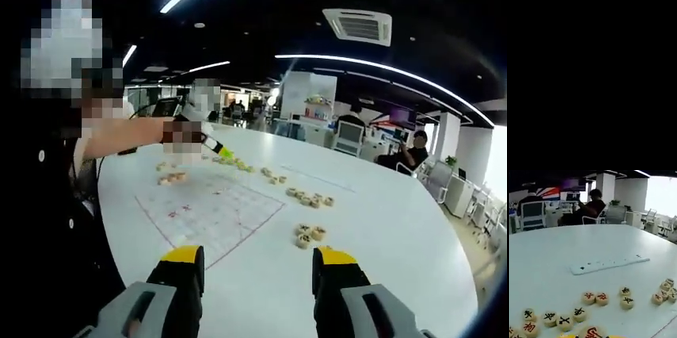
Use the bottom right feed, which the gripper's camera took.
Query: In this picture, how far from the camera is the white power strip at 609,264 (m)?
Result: Looks like 0.387 m.
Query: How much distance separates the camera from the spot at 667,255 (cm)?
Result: Approximately 51.6 cm.
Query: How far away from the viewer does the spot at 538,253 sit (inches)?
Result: I'd say 17.2 in.
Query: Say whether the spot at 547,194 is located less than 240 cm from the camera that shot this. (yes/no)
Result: no
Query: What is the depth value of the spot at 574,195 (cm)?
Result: About 288.5 cm.
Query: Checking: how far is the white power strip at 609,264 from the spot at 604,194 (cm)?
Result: Just about 603.0 cm.
